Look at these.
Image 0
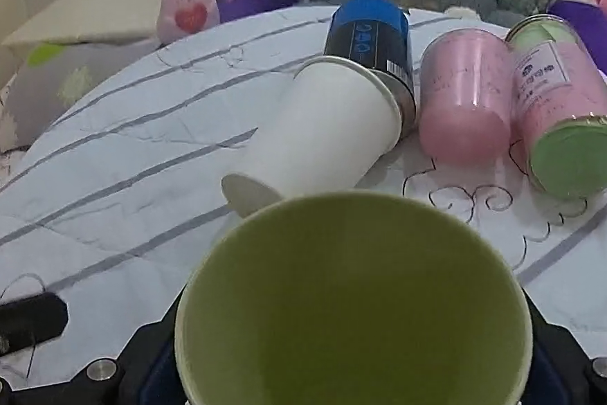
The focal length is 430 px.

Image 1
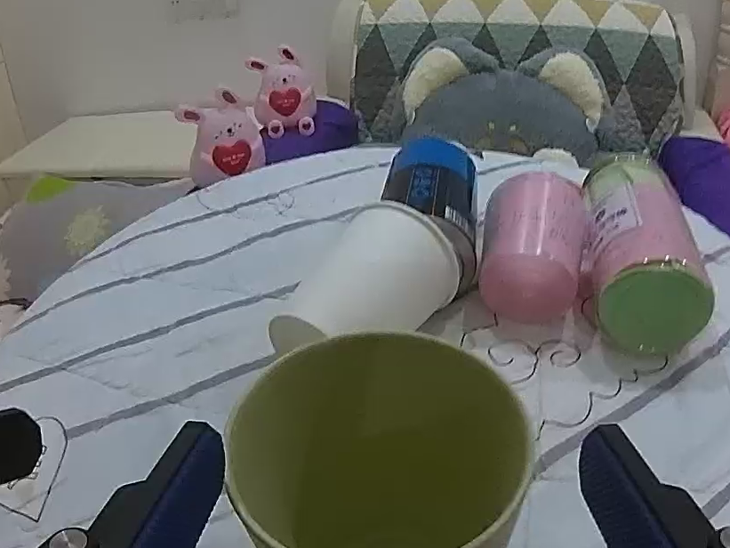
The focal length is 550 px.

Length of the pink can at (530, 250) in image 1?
9.3 centimetres.
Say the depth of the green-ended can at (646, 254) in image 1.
I'd say 25.8 centimetres.
